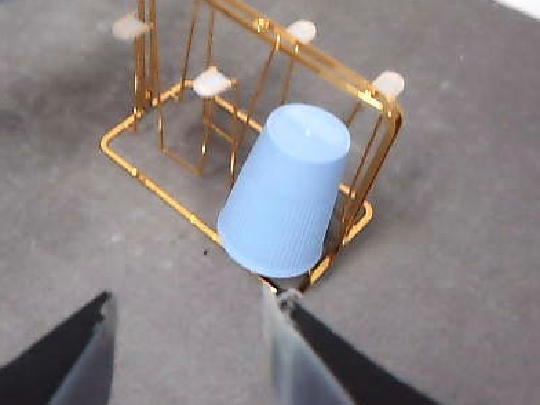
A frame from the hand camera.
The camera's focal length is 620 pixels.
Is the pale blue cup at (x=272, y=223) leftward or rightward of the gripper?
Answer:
Right.
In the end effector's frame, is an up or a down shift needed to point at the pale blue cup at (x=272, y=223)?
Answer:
Down.
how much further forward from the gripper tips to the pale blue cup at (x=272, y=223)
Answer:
0.268m.
